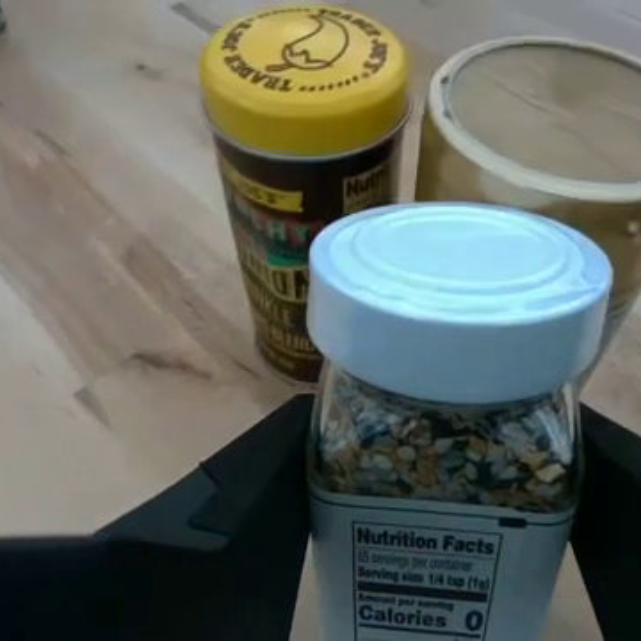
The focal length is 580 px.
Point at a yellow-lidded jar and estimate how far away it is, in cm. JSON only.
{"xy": [303, 64], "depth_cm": 12.6}
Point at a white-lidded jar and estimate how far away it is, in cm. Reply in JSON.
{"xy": [462, 285], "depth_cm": 7.3}
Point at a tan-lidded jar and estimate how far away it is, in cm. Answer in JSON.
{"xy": [568, 136], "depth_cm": 11.4}
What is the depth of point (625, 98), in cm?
11.9
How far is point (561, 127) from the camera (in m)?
0.116
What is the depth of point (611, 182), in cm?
10.6
